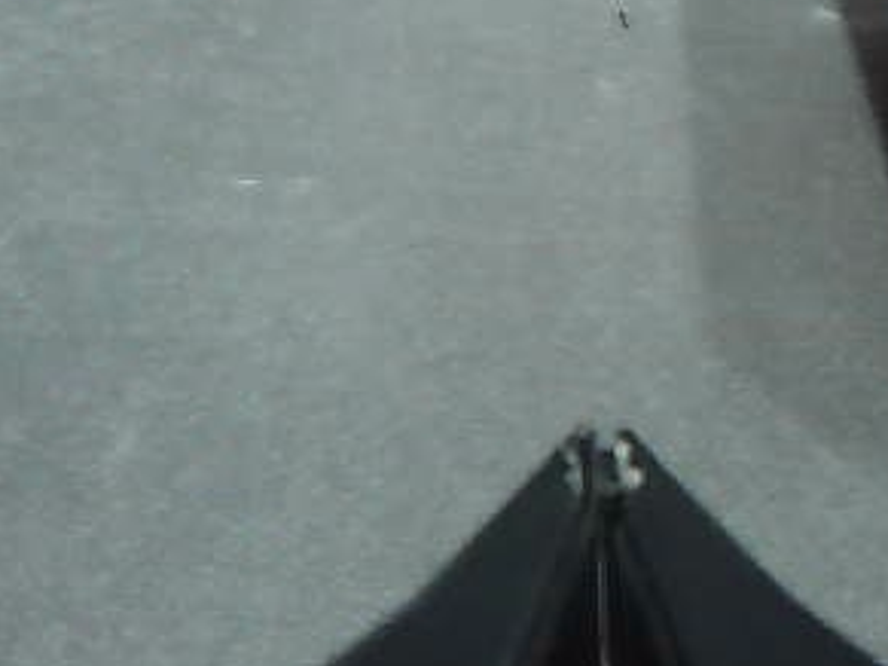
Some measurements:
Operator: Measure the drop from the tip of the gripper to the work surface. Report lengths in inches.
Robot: 5
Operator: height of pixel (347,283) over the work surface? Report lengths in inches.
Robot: 0
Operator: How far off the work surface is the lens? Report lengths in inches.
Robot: 8
